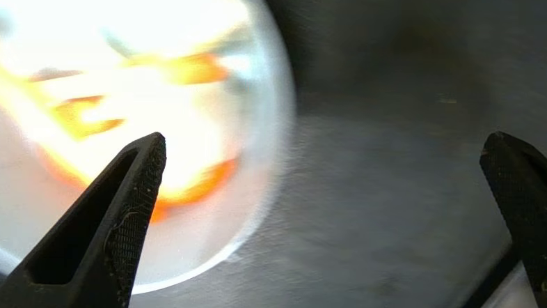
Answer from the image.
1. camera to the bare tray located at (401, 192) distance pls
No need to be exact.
It's roughly 19 centimeters from the lens.
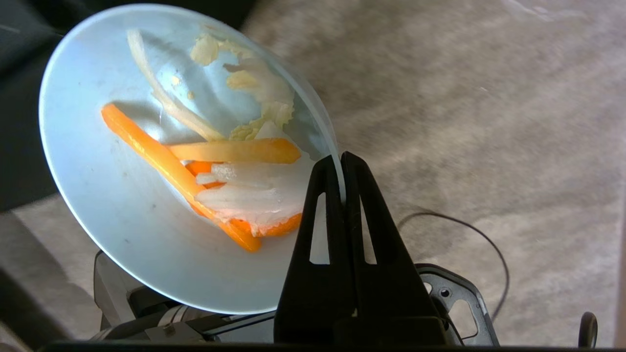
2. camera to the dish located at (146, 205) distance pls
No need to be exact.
It's roughly 15 centimeters from the lens.
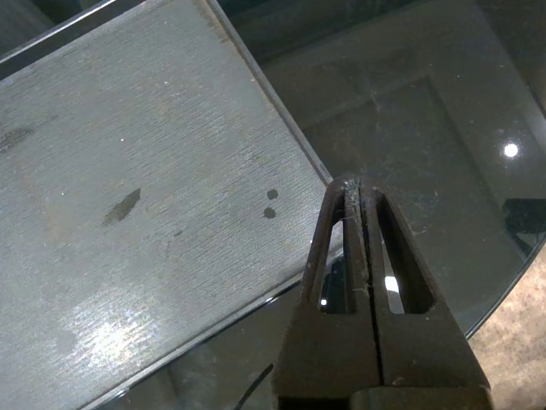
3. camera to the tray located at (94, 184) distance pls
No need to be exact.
It's roughly 30 centimeters from the lens.
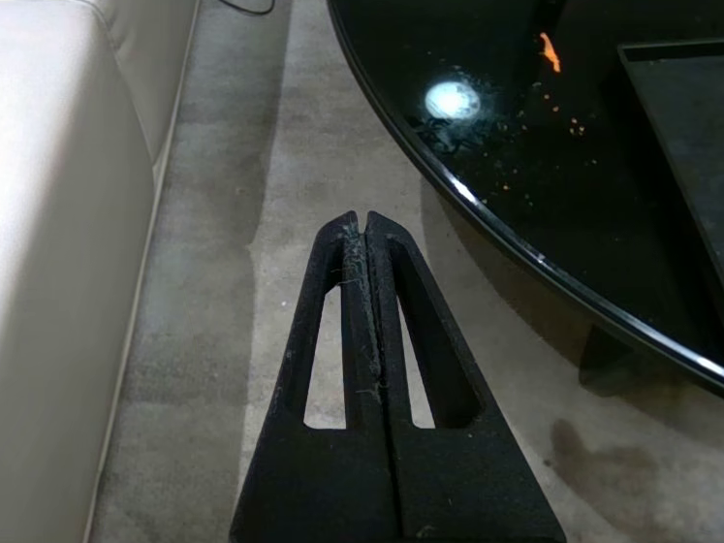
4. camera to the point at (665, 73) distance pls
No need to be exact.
It's roughly 48 centimeters from the lens.
